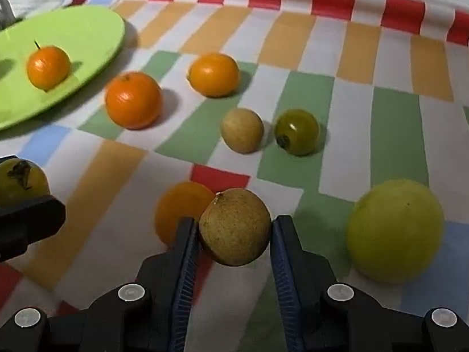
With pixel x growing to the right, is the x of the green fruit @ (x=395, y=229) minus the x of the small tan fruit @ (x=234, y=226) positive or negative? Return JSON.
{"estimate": "positive"}
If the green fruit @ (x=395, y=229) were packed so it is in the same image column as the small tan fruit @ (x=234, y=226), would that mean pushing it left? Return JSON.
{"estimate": "yes"}
